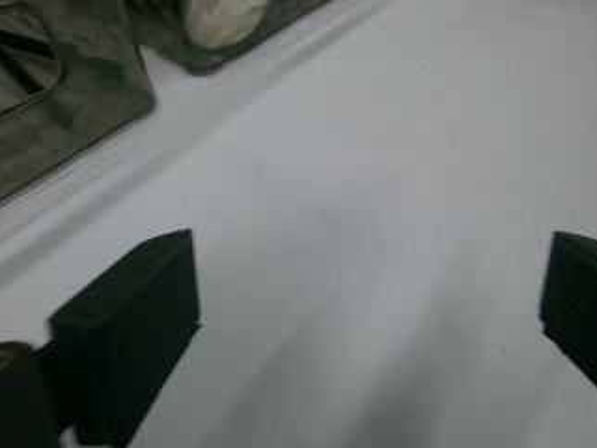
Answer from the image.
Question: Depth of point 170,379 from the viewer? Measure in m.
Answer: 0.126

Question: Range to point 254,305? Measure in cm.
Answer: 14.0

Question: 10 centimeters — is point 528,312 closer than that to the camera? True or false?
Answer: False.

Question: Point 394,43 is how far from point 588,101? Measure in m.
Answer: 0.112

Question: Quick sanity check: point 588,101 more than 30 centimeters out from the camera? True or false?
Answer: False.

